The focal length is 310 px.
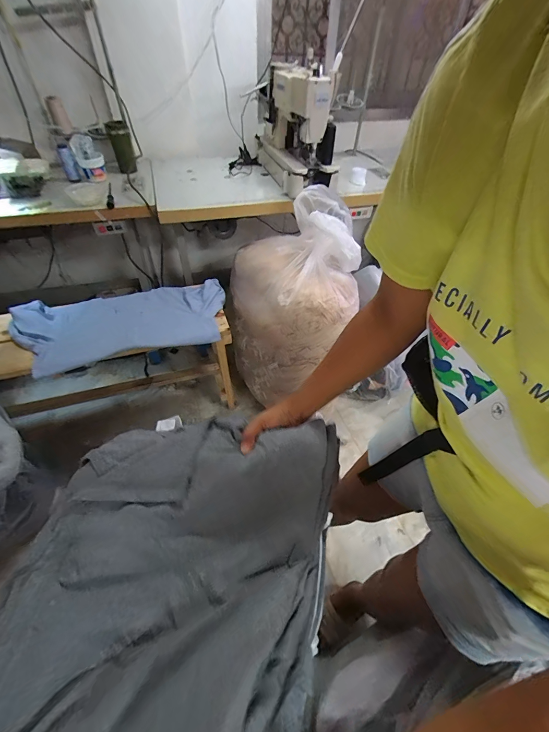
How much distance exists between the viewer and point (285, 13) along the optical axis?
1.461 m

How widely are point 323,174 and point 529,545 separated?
4.391 ft

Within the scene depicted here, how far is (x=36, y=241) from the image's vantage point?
1.508m

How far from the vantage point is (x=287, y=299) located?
0.982 metres

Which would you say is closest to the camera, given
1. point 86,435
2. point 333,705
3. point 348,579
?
point 333,705

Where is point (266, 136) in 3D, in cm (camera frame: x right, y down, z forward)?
(-3.1, -95.3, 126.8)

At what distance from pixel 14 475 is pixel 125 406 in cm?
51.4

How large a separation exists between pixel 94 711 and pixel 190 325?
0.923m

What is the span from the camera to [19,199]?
105.5cm

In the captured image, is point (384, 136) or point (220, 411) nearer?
point (220, 411)

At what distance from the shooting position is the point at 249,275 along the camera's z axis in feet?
3.736

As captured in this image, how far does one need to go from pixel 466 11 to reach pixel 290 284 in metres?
2.187

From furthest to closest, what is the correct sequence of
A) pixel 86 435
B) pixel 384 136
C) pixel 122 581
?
pixel 384 136
pixel 86 435
pixel 122 581

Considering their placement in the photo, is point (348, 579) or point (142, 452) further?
point (348, 579)

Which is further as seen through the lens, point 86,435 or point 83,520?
point 86,435

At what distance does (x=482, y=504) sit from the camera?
296 mm

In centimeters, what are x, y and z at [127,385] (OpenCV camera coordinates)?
(-64.2, 8.3, 133.6)

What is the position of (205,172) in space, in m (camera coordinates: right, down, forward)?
(-0.297, -0.839, 1.323)

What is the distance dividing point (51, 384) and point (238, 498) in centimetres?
145.9

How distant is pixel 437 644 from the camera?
0.557 meters

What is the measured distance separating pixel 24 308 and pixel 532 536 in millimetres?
1351

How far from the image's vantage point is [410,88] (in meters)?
1.913

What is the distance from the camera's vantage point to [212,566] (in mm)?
417
